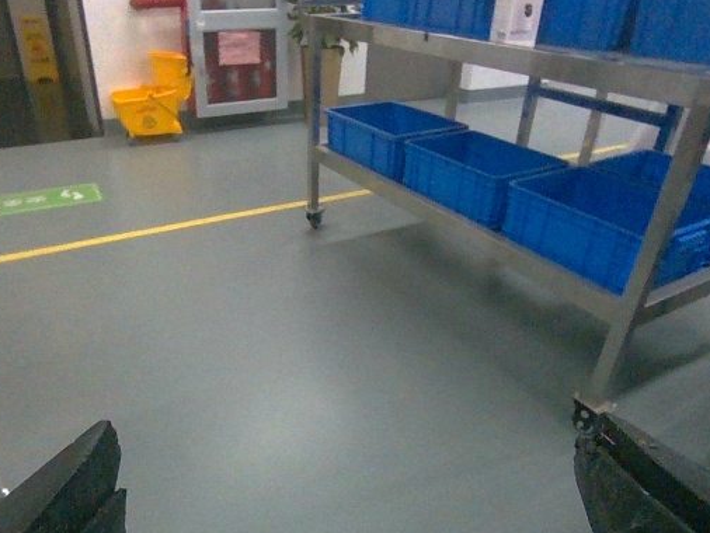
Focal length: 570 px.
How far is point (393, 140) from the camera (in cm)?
196.3
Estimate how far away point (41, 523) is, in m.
0.07
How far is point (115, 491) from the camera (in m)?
0.12
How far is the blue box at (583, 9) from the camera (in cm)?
145.8
